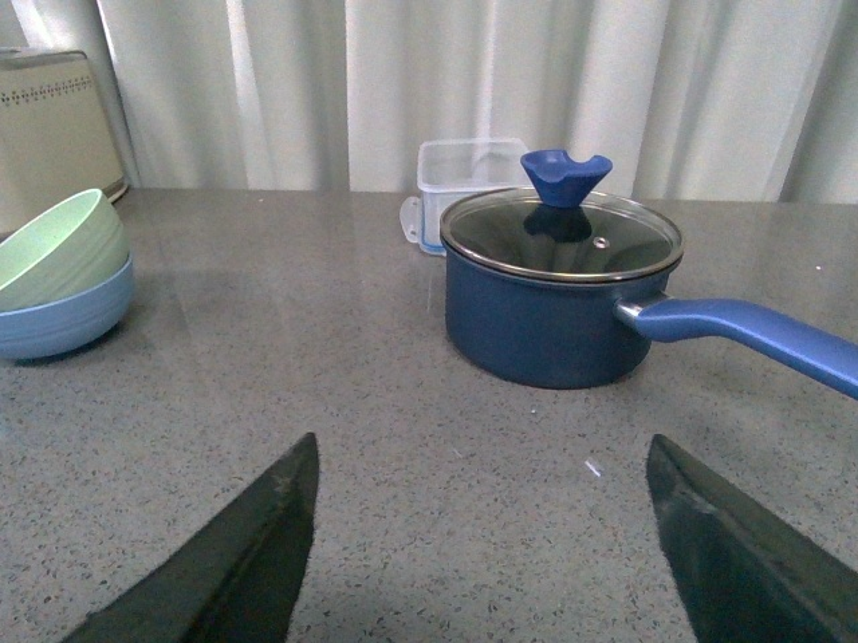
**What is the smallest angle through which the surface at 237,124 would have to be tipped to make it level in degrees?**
About 87 deg.

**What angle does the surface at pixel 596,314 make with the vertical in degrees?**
About 4 deg.

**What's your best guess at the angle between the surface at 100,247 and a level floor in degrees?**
About 86 deg.

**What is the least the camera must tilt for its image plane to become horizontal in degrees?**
About 60 deg.

